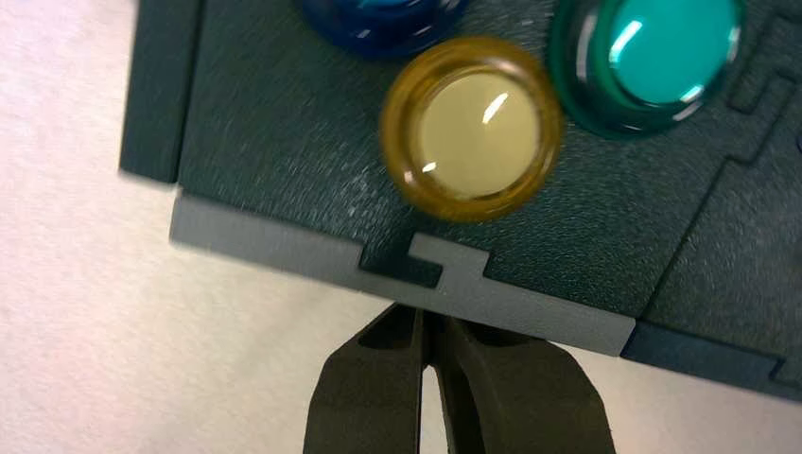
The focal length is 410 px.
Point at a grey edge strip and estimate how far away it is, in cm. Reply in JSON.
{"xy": [284, 247], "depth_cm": 8.3}
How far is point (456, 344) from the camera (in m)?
0.097
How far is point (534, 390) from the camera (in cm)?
7.2
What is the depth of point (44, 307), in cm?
17.2
